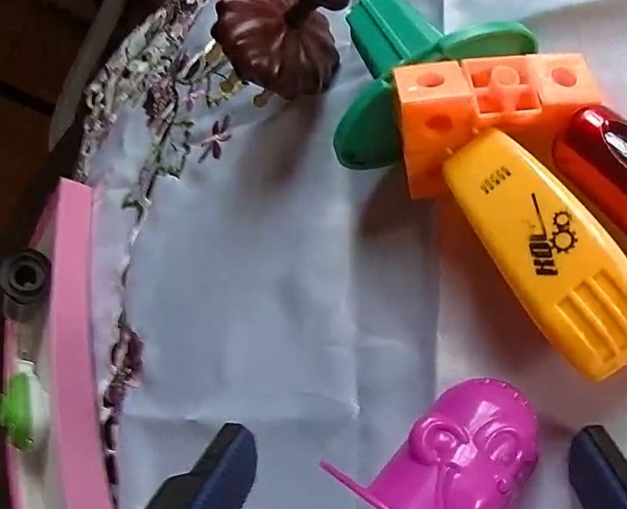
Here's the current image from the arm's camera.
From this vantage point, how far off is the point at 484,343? ~12.5 centimetres
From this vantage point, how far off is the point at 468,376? ~12.5 centimetres
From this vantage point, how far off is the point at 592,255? ~8.8 centimetres
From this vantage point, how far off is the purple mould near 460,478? ~9.3 centimetres
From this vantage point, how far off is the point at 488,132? ~11.7 centimetres
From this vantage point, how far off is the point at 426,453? ~9.9 centimetres
